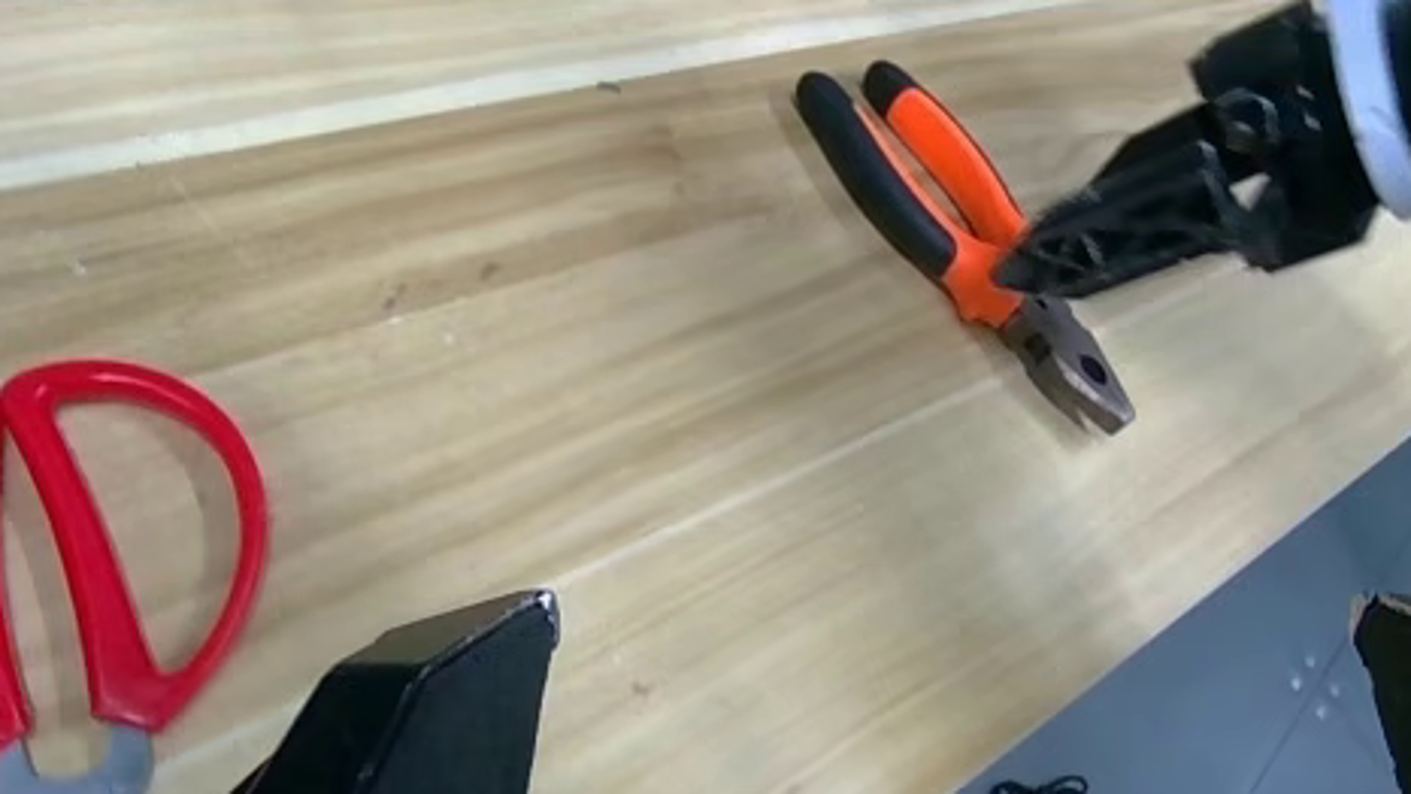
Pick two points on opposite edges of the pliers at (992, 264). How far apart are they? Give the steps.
True span ≈ 14.1 cm
Edges: (863, 109), (1125, 424)
Span in pixels = sqrt((1125 - 863)^2 + (424 - 109)^2) = 410 px
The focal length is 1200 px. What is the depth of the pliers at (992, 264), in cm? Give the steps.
Distance from the camera = focal length * true span / span in pixels = 1200 * 14.1 / 410 = 41.3 cm
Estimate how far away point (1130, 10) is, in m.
0.515
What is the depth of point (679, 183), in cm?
35.3
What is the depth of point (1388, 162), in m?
0.298
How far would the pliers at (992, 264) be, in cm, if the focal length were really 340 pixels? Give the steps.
Distance from the camera = focal length * true span / span in pixels = 340 * 14.1 / 410 = 11.7 cm
